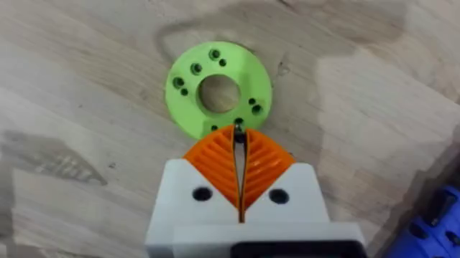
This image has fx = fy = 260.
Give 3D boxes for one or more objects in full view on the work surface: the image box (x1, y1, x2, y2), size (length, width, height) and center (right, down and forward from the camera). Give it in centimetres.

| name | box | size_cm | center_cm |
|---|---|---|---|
| green ring-shaped disc | [165, 42, 272, 139] | [8.7, 7.5, 2.1] | [-1.0, -3.6, 22.7] |

